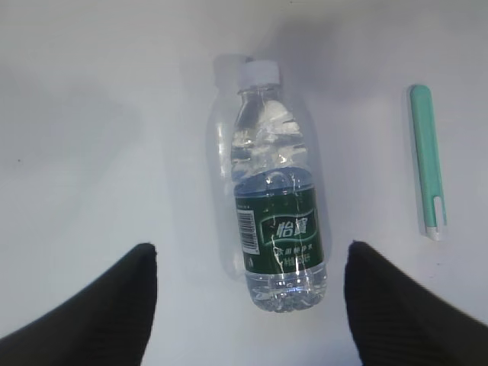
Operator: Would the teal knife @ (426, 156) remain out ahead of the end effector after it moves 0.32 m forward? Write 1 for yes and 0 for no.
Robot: 0
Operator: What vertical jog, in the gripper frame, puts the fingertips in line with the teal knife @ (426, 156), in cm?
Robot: It's 2.8 cm down in the gripper's frame.
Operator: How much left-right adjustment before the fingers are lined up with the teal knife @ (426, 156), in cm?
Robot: Should be 14.6 cm to the right.
